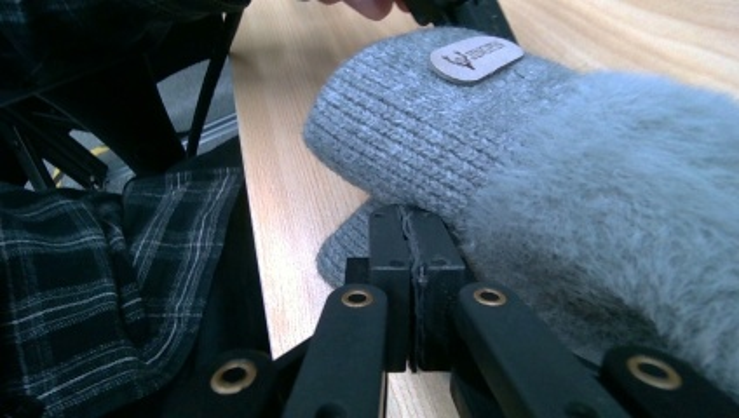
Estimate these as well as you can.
Prompt: Which is further off, the surface at x=426, y=389 or the plaid sleeve at x=105, y=262? Answer in a sentence.
Response: The plaid sleeve at x=105, y=262 is more distant.

Prompt: At what distance from the camera does the surface at x=499, y=103 appear? Answer in a sentence.
Response: The depth is 0.113 m.

Prompt: Distance between the plaid sleeve at x=105, y=262 and the knit cuff at x=410, y=131 please
Tell me briefly.
Response: Estimated: 0.215 m.

Prompt: I need to know which is nearer the camera, the surface at x=351, y=33 or the knit cuff at x=410, y=131. Answer in a sentence.
Response: The knit cuff at x=410, y=131 is closest.

Prompt: Quick one: depth of the surface at x=291, y=119? Tell me briefly.
Response: Close to 0.233 m.

Prompt: Of the surface at x=183, y=171 and the surface at x=445, y=105, which sits deeper in the scene? Answer in a sentence.
Response: I'd go with the surface at x=183, y=171.

